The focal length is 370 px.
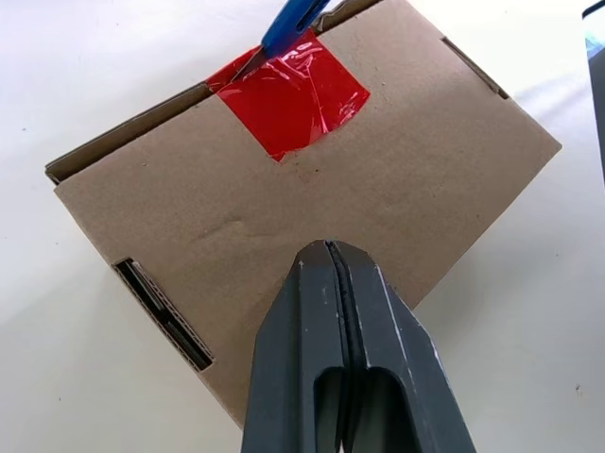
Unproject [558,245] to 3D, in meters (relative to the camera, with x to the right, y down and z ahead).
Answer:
(0.118, 0.008, 0.169)

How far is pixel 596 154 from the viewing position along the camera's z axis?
19.9 centimetres

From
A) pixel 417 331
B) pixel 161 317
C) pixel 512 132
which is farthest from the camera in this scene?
pixel 512 132

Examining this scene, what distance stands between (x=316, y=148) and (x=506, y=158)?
0.06 meters

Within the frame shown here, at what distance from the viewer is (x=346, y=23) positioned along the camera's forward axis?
131 mm

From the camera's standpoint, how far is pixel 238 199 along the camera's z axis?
102 millimetres

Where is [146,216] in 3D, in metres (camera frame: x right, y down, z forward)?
(-0.040, -0.003, 0.096)

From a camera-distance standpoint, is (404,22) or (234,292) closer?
(234,292)

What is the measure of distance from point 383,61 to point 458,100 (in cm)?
2.9

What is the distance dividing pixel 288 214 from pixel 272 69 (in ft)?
0.16

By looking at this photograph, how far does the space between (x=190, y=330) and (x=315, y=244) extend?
3.8 cm

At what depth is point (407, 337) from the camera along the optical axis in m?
0.06

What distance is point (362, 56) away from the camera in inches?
5.04

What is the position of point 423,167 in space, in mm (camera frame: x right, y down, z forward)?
(38, -19, 116)

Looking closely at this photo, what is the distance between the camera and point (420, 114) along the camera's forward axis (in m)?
0.12

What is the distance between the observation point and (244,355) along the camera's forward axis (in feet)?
0.29

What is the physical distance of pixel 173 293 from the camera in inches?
3.58

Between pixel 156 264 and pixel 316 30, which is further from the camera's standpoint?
pixel 316 30

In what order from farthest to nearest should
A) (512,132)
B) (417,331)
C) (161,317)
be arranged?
(512,132)
(161,317)
(417,331)

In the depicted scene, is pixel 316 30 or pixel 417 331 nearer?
pixel 417 331

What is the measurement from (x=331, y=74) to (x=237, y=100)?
0.03 metres

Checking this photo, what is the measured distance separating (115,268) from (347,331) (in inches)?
2.41

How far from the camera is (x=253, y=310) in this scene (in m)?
0.09
